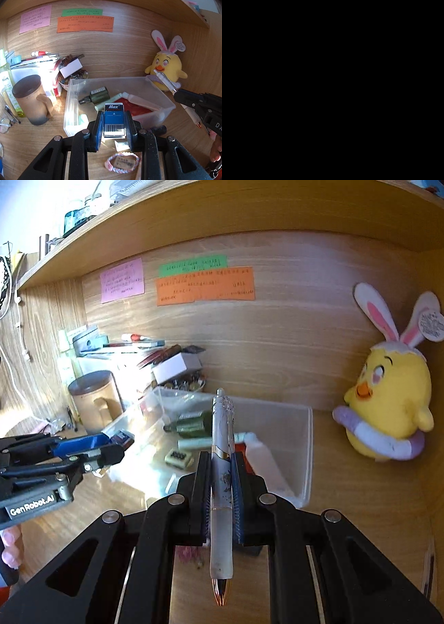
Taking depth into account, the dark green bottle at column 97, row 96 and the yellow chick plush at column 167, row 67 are 11.2in apart.
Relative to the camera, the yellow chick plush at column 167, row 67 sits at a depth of 12.6in.
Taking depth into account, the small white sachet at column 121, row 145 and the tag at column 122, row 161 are 1.5in apart.
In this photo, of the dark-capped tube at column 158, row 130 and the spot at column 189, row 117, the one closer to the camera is the dark-capped tube at column 158, row 130.
